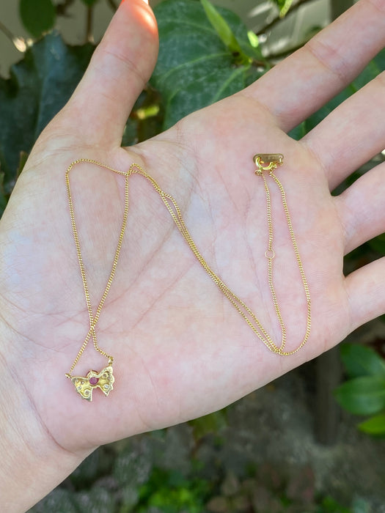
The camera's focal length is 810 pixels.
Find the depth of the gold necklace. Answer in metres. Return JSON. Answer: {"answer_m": 0.224}
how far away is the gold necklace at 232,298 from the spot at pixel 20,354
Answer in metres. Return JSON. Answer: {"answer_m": 0.059}
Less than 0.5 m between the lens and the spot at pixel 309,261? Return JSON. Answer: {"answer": true}
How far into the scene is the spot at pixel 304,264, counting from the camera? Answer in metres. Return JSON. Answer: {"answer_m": 0.226}
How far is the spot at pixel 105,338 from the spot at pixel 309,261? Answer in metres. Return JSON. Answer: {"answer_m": 0.060}
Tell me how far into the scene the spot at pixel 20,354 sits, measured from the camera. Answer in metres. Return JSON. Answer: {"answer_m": 0.212}
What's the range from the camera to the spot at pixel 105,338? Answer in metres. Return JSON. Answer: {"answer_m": 0.216}
